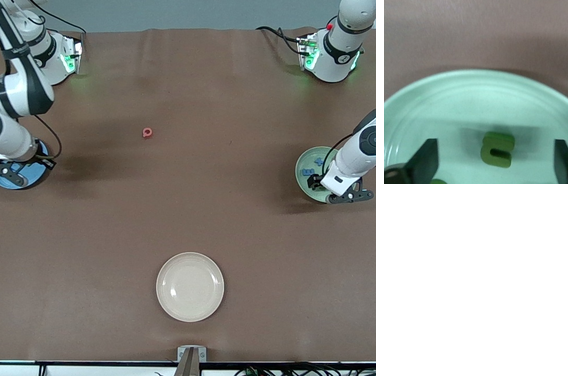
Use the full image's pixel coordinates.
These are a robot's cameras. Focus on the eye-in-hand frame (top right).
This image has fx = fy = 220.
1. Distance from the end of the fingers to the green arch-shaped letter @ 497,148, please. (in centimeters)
0.4 centimetres
